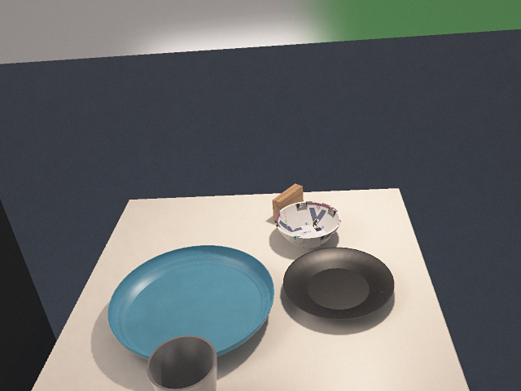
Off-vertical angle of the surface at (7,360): 0 deg
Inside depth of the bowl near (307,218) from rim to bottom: 0.038 m
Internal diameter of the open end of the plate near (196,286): 0.255 m
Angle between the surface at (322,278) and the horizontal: 0 deg
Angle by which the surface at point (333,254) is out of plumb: 66 deg
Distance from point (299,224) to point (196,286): 0.246 m
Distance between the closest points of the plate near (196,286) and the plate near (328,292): 0.020 m
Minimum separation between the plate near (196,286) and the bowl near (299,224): 0.077 m
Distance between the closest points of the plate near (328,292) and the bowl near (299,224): 0.014 m
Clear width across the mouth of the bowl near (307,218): 0.114 m
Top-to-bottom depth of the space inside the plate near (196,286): 0.027 m
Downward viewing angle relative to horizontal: 31 deg
